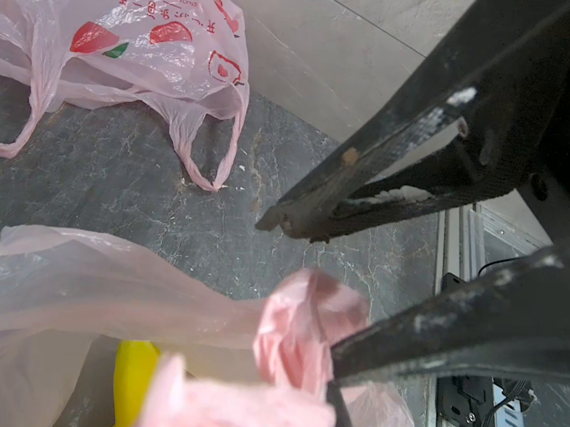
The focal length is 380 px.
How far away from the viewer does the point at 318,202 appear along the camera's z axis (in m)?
0.10

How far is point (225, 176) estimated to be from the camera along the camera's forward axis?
48.0 cm

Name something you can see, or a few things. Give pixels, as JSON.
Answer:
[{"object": "bunched pink handle", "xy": [240, 422]}, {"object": "yellow banana", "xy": [136, 374]}]

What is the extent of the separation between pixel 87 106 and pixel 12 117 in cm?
8.0

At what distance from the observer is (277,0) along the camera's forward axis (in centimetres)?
62.8

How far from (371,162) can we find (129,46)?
0.52 metres

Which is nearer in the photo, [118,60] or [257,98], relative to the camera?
[118,60]

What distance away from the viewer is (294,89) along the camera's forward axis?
28.21 inches

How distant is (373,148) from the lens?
8.4cm

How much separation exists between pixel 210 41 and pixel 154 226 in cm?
28.2

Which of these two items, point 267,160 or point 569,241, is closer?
point 569,241

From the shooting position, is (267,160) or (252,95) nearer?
(267,160)

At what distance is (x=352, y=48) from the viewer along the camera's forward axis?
0.63 meters

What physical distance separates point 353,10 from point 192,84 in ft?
0.93

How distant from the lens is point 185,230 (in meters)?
0.45

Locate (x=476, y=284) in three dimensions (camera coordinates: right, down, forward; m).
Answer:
(0.036, 0.012, 0.069)

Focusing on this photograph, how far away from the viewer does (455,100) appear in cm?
7.3

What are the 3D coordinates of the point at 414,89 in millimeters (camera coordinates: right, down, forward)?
(28, -25, 78)
